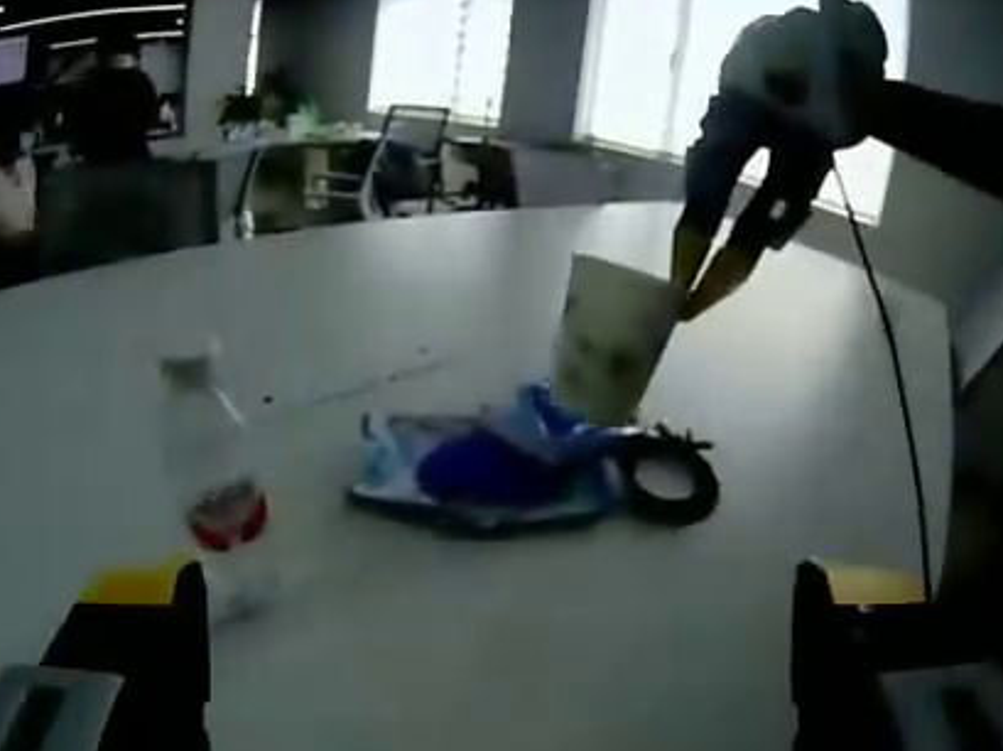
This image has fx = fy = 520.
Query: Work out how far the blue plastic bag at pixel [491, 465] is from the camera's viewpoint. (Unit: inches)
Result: 15.9 inches
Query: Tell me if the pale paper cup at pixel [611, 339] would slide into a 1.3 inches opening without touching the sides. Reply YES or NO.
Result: NO
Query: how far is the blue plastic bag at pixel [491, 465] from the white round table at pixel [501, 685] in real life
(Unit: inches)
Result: 7.3 inches
